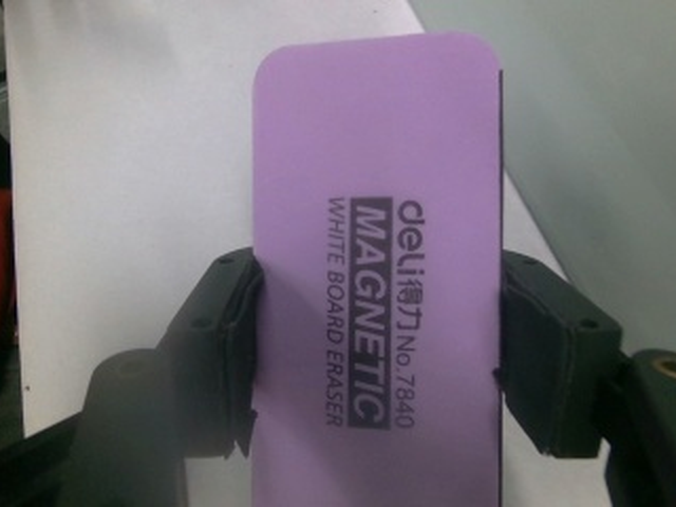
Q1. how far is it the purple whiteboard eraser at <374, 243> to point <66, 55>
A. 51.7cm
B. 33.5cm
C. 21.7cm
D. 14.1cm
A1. C

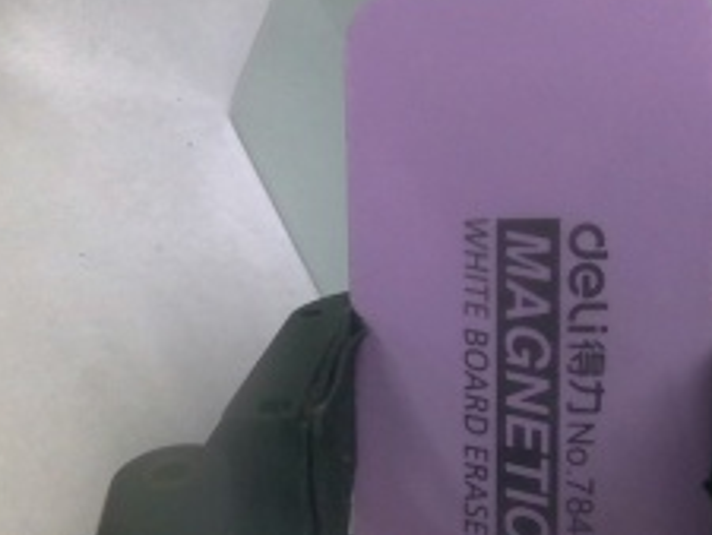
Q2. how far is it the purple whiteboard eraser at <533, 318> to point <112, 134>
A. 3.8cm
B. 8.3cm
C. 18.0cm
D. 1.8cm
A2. C

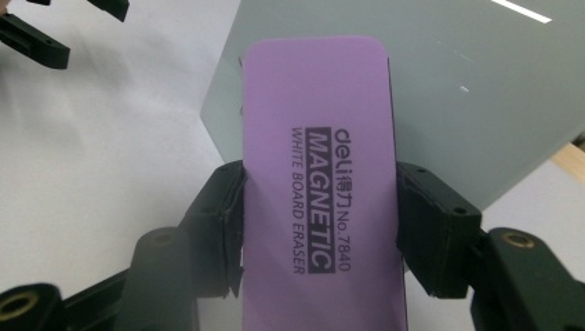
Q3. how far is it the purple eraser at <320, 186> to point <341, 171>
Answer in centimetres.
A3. 0.7cm

